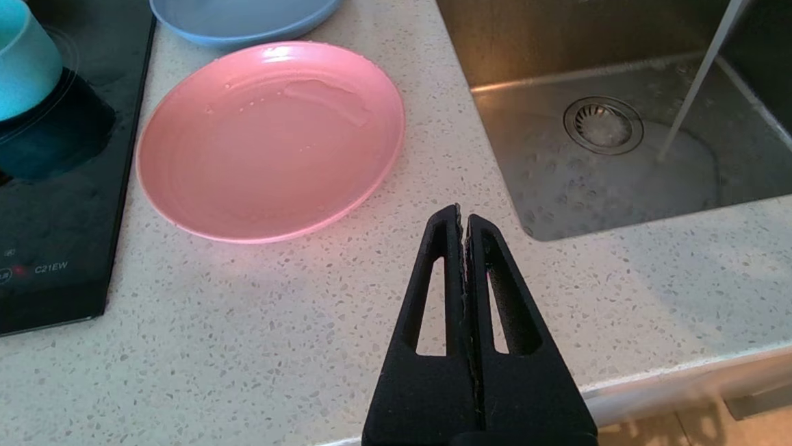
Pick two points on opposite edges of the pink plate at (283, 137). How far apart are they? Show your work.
Physical span ~ 20.3 cm
Opposite edges: (143, 187), (400, 97)
Span in pixels = sqrt((400 - 143)**2 + (187 - 97)**2) = 272 px
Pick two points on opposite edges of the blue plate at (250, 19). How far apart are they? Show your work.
Physical span ~ 15.8 cm
Opposite edges: (158, 19), (325, 19)
Span in pixels = 325 - 158 = 167 px
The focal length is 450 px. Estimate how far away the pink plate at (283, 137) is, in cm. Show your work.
Distance from the camera = focal length * physical span / span in pixels = 450 * 20.3 / 272 = 33.6 cm
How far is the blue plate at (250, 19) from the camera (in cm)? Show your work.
Distance from the camera = focal length * physical span / span in pixels = 450 * 15.8 / 167 = 42.6 cm
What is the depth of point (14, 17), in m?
0.383
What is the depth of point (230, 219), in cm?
32.0
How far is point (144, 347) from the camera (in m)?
0.278
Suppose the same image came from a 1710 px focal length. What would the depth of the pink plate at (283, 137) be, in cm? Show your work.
Distance from the camera = focal length * physical span / span in pixels = 1710 * 20.3 / 272 = 127.6 cm
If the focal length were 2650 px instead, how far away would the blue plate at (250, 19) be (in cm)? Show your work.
Distance from the camera = focal length * physical span / span in pixels = 2650 * 15.8 / 167 = 250.7 cm
